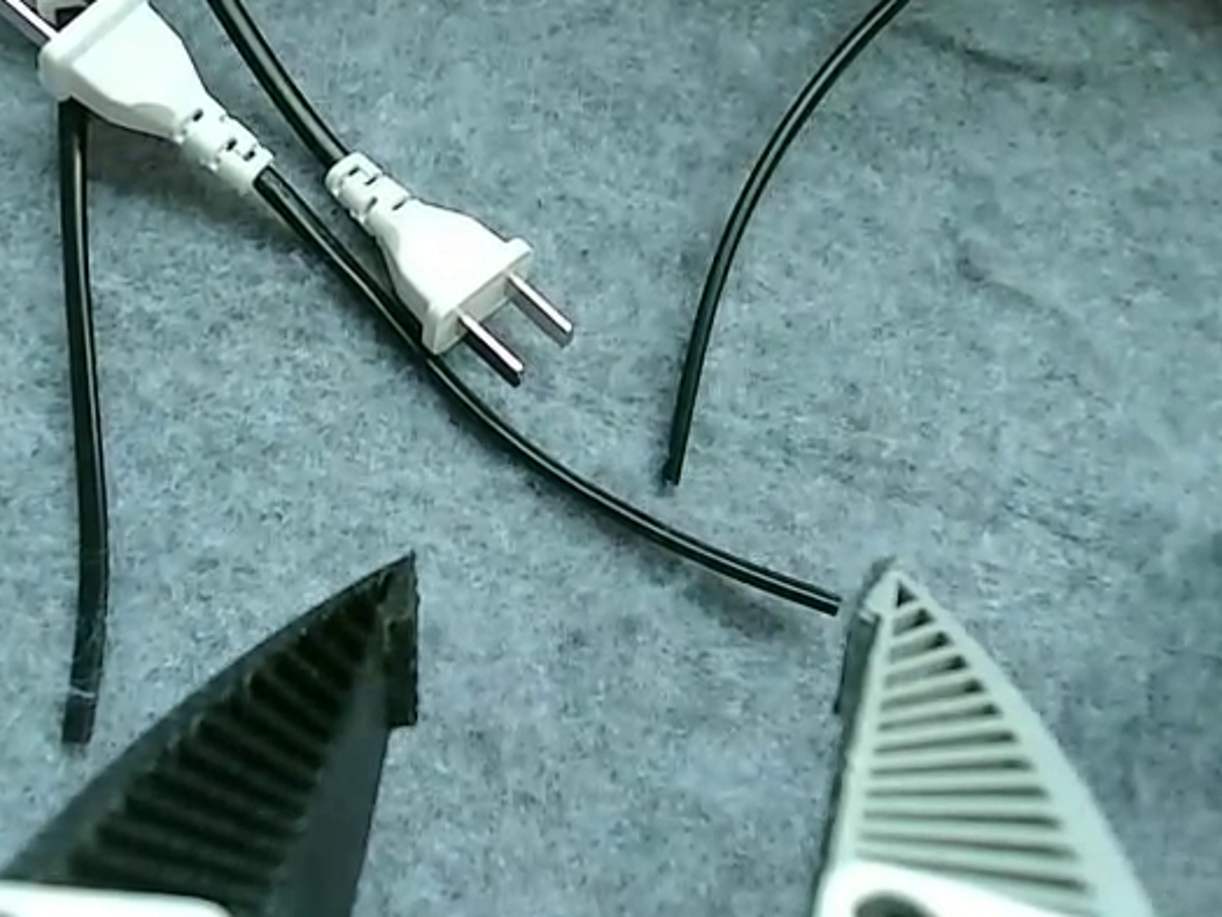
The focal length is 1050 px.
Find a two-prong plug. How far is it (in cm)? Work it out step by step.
Pixel: (458, 271)
Edge pixels: (397, 291), (492, 232)
Apparent span = √((492 - 397)² + (291 - 232)²) = 112 px
True span ≈ 2.0 cm
Depth = focal length · true span / apparent span = 1050 · 2.0 / 112 = 18.8 cm
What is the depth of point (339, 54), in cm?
20.6
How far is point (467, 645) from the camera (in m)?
0.181
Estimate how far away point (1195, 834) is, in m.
0.184
